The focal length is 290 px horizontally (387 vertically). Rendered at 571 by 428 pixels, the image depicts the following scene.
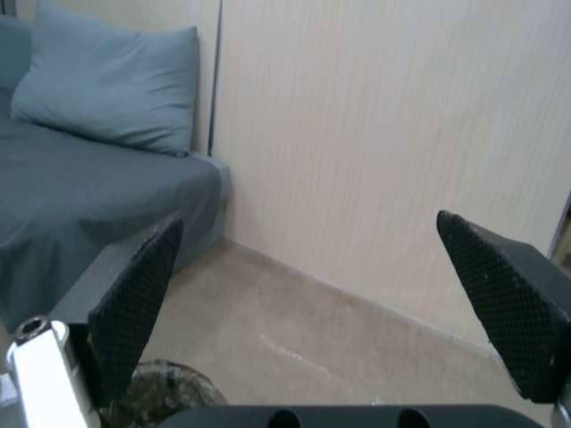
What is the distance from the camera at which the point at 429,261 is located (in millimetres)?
1064

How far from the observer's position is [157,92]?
1.14 m

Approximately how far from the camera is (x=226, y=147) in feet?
4.19

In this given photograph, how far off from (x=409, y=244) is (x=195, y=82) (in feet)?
3.31

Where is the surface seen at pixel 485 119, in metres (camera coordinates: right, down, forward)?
(0.633, -0.226, 0.913)

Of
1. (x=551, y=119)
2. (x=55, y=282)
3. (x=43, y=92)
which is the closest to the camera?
(x=55, y=282)

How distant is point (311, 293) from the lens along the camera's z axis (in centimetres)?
113.8

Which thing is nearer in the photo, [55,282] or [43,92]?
[55,282]

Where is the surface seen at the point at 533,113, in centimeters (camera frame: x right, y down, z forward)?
(74.5, -22.9, 86.5)

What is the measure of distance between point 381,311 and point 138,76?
1.19 meters

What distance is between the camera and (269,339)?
88.3 cm

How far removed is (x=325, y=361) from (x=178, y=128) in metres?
0.86

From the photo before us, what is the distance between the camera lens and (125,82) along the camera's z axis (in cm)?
112.3

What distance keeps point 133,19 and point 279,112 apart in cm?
78.6

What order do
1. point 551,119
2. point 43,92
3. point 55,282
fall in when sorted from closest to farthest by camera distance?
point 55,282, point 551,119, point 43,92

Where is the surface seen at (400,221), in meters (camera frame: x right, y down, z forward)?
(0.424, 0.019, 1.072)

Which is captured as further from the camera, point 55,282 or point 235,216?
point 235,216

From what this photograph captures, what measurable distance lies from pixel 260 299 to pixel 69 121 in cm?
85.4

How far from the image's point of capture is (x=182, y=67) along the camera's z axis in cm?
119.6

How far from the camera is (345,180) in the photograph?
1118mm

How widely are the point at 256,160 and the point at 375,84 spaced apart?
1.724 feet

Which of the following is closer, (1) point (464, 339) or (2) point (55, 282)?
(2) point (55, 282)

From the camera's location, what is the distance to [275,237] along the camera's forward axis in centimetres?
127.6
